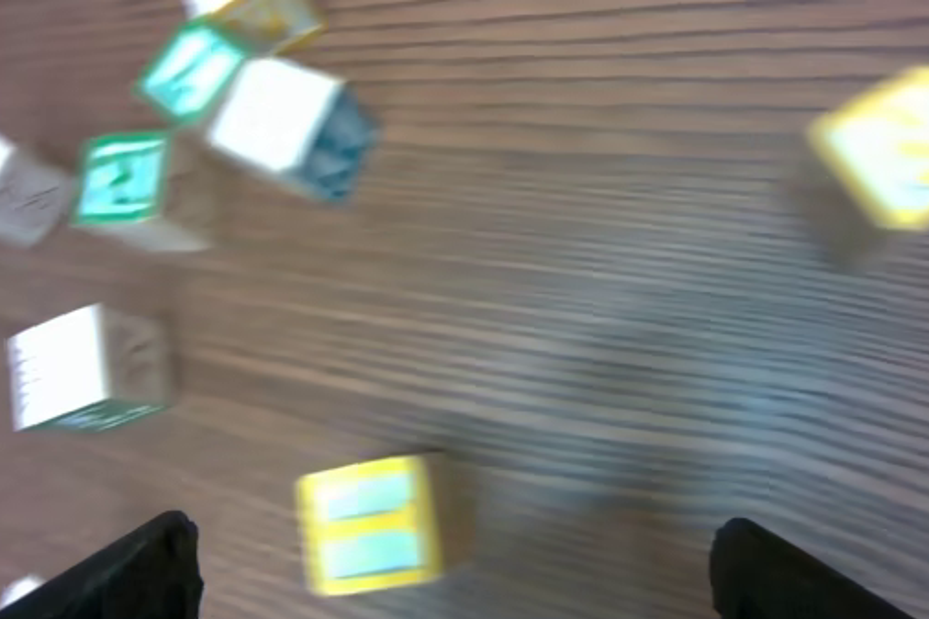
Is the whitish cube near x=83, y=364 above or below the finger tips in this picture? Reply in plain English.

The whitish cube near x=83, y=364 appears above the finger tips in the picture.

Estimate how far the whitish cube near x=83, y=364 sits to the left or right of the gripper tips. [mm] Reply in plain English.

The arm's lateral step to align the jaws with the whitish cube near x=83, y=364 is 117 millimetres to the left.

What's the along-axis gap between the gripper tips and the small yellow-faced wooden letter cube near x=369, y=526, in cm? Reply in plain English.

In the pointing direction, the distance still to close between the jaws and the small yellow-faced wooden letter cube near x=369, y=526 is 3.9 centimetres.

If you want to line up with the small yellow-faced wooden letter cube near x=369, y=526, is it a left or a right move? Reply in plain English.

To line up with the small yellow-faced wooden letter cube near x=369, y=526, the gripper must shift left.

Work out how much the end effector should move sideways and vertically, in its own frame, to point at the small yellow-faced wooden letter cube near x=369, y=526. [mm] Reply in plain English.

The alignment correction needed for the small yellow-faced wooden letter cube near x=369, y=526 in the end effector's frame is 24 millimetres to the left and 33 millimetres down.

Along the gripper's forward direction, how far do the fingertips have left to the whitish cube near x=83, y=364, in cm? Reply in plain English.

The remaining forward travel before the fingers are even with the whitish cube near x=83, y=364 is 8.5 centimetres.

